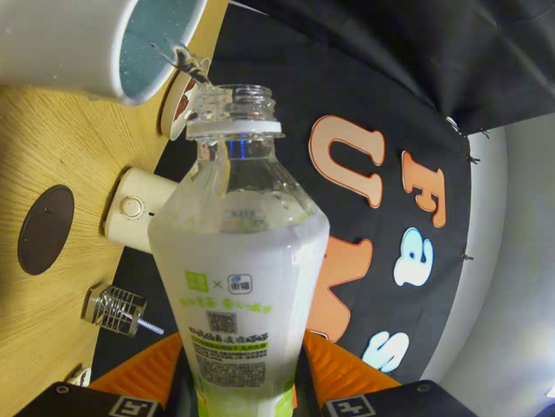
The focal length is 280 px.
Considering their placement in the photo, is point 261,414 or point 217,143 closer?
point 217,143

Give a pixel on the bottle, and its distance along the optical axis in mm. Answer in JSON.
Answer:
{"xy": [238, 304], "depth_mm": 77}

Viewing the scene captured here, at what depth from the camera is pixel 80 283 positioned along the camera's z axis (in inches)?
13.25

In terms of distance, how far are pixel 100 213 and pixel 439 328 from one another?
1393 mm

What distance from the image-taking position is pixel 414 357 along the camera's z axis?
96.4 centimetres

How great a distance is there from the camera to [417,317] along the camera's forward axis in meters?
0.967

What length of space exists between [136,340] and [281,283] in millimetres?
682

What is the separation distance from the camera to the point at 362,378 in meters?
0.088

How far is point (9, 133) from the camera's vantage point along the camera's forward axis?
4.28 inches

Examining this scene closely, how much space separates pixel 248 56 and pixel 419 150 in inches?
31.02

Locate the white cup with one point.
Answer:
(74, 18)

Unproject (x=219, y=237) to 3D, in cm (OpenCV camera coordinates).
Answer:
(-1.5, 0.8, 7.1)

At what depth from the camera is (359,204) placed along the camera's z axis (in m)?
0.865

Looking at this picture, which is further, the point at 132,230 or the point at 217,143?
the point at 132,230

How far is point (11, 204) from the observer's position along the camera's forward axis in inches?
5.24

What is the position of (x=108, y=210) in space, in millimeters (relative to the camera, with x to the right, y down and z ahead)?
(-258, 3, 381)

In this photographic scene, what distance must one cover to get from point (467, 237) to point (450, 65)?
3.072 feet

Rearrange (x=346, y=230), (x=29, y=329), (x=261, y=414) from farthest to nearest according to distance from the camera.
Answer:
(x=346, y=230)
(x=29, y=329)
(x=261, y=414)

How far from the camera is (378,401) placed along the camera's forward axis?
6.5cm
